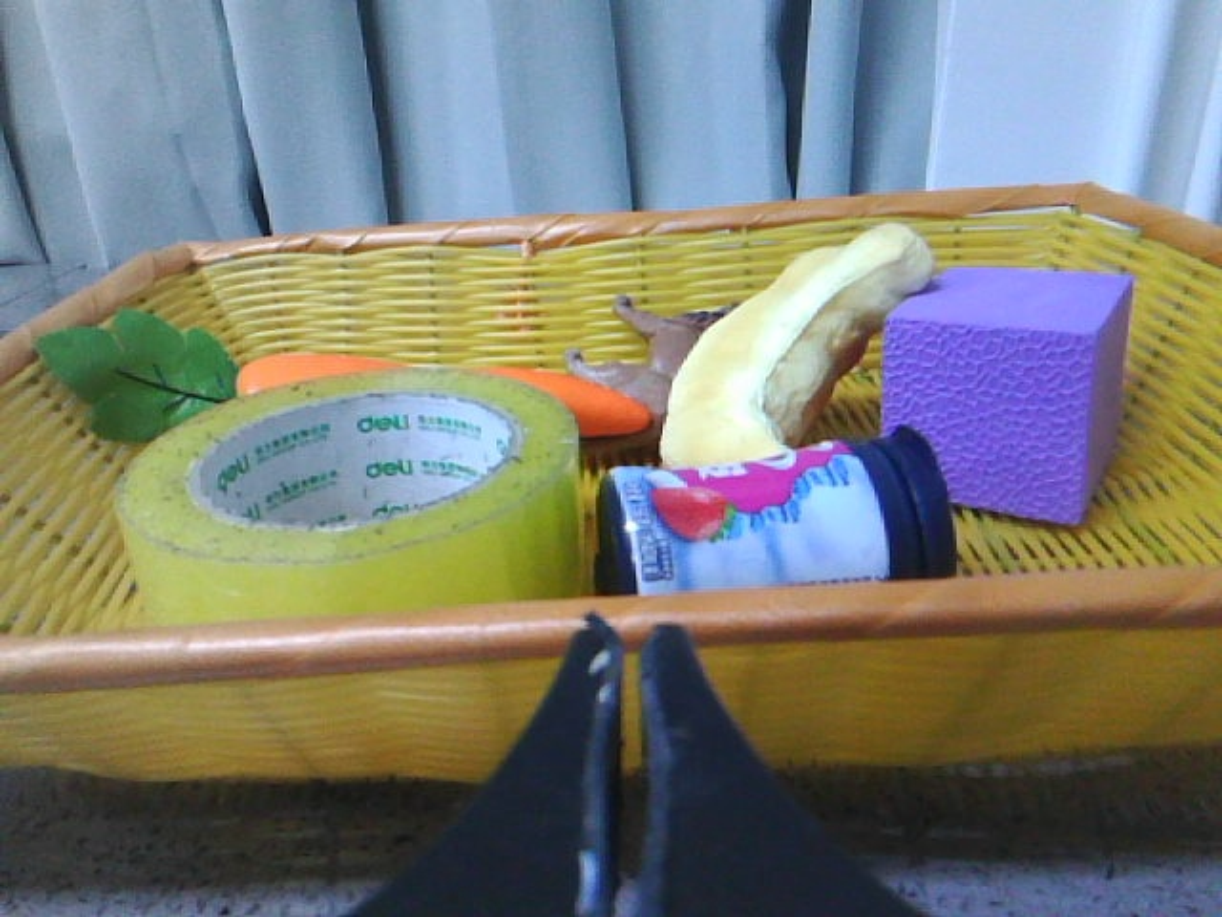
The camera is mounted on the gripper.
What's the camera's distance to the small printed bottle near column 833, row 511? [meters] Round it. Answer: 0.22 m
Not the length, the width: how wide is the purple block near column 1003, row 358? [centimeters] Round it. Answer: 7 cm
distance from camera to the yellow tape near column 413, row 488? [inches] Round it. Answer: 11 in
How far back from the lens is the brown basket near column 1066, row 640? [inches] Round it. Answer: 6 in
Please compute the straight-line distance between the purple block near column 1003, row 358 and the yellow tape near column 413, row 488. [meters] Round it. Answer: 0.18 m
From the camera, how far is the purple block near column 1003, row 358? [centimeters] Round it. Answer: 27 cm
